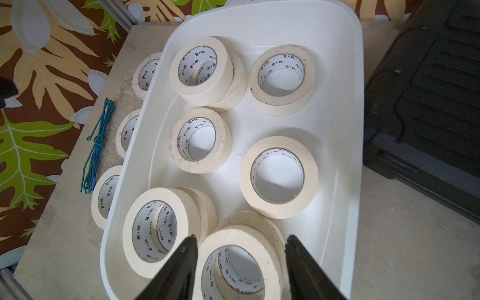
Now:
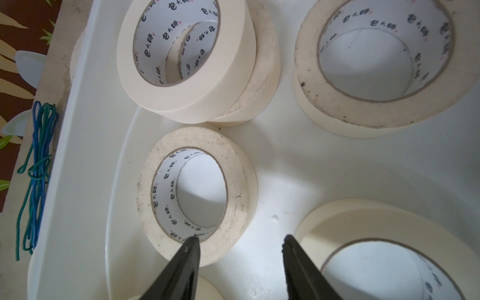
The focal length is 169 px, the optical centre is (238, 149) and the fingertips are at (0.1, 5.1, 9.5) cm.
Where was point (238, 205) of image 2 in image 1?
[220, 140]
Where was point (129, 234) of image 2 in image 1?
[161, 165]
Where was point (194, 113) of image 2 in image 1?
[203, 99]
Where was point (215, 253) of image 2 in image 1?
[208, 163]
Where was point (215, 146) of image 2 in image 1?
[212, 115]
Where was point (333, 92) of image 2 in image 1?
[262, 92]
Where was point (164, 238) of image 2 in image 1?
[182, 160]
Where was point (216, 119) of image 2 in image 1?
[213, 104]
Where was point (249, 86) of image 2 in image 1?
[229, 89]
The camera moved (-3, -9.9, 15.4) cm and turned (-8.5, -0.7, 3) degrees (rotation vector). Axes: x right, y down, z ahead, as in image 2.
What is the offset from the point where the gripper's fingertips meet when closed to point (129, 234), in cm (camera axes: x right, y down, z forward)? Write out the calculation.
Same point in image 1: (161, 165)
Lens distortion: small
Corrected for the turn = (161, 165) rotated by (8.5, 0.7, -3) degrees = (164, 144)
Disparity in y = 144 − 234 = -90 px
Pixels from centre = 144 − 149 = -5 px
Depth = (focal length × move down − pixels from centre × move ahead) ÷ disparity = (169 × (-9.9) − (-5) × 15.4) ÷ (-90) = (-1673.1 − (-77)) ÷ (-90) = -1596.1 ÷ (-90) = 17.7 cm
Right of the camera ≈ -11.5 cm
Down from the camera ≈ 8.3 cm
Offset = (right, down, depth) − fingertips = (-11.5, 8.3, 17.7) − (0.1, 5.1, 9.5) = (-11.6, 3.2, 8.2) cm
Between the fingers? no
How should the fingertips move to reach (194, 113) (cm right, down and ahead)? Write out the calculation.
Same point in image 1: (203, 99)
Lens distortion: small, but non-square pixels can throw off triangulation
Depth ≈ 13.2 cm
Right of the camera ≈ -3.5 cm
Down from the camera ≈ -2.6 cm
Offset = (right, down, depth) − fingertips = (-3.5, -2.6, 13.2) − (0.1, 5.1, 9.5) = (-3.6, -7.7, 3.7) cm
Between the fingers? no
